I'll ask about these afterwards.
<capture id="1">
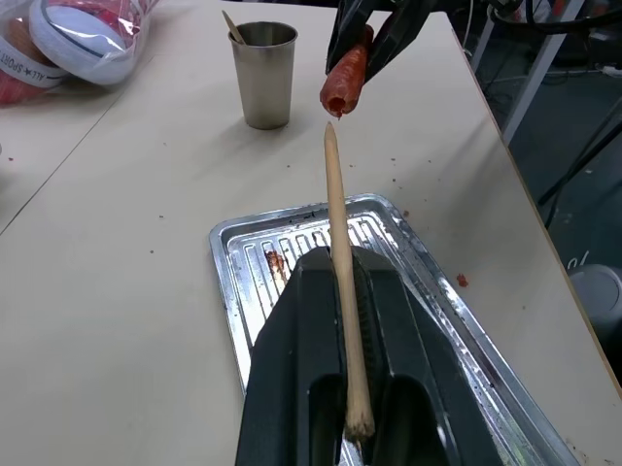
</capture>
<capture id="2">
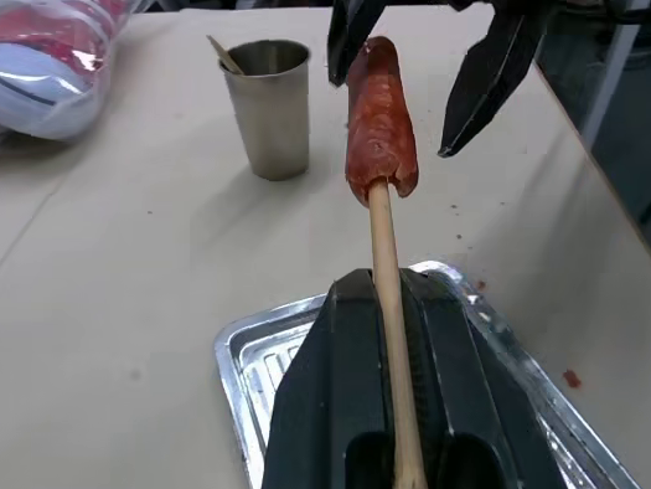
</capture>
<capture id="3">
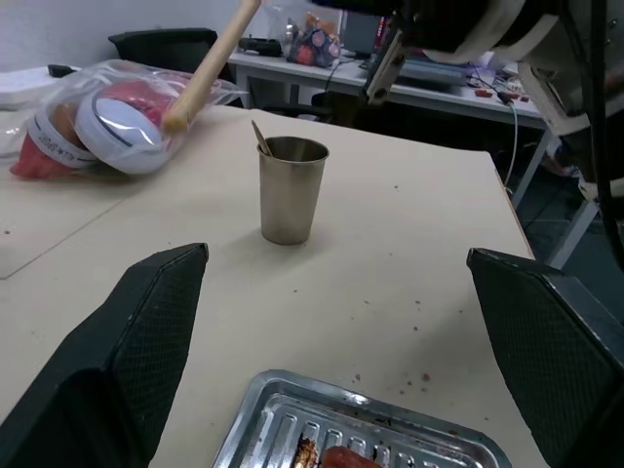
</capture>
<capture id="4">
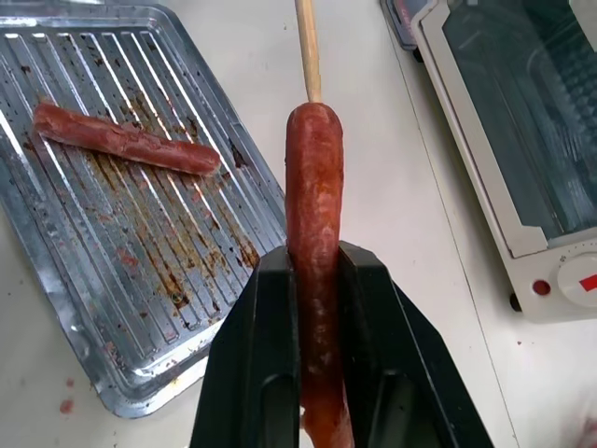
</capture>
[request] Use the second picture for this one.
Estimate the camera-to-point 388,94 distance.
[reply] 14.5 cm
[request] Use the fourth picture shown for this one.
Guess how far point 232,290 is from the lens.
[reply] 20.9 cm
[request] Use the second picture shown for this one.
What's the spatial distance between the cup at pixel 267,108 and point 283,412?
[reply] 29.6 cm
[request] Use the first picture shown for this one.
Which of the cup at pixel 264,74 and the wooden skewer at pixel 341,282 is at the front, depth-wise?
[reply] The wooden skewer
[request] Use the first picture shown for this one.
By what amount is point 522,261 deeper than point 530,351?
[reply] 5.0 cm
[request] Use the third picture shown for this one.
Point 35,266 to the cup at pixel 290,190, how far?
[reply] 20.5 cm
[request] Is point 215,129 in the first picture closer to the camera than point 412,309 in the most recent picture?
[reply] No
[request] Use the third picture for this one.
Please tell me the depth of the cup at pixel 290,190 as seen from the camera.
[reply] 32.6 cm
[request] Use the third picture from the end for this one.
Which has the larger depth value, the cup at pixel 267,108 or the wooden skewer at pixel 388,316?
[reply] The cup
